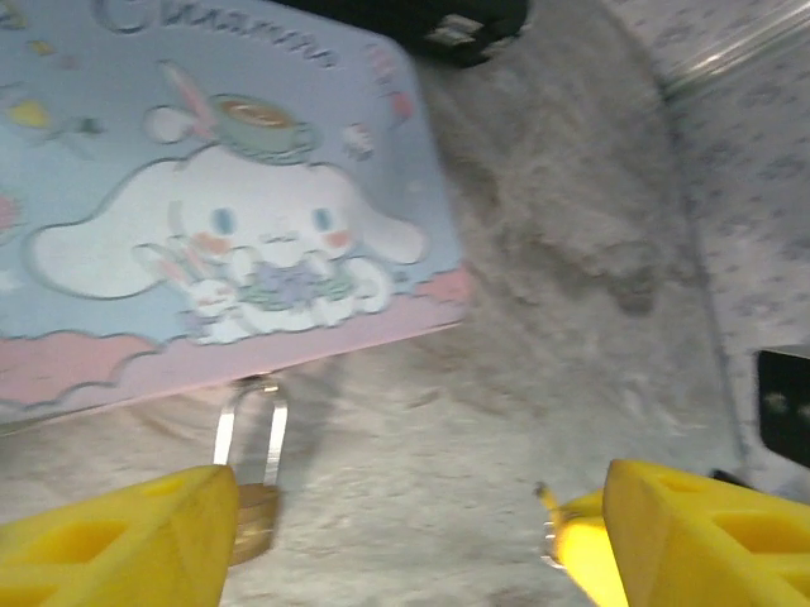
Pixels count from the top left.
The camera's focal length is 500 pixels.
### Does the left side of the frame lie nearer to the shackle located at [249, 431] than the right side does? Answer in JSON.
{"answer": "yes"}

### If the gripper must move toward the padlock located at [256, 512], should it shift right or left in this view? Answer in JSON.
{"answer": "left"}

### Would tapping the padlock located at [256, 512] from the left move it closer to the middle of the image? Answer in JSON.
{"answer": "yes"}

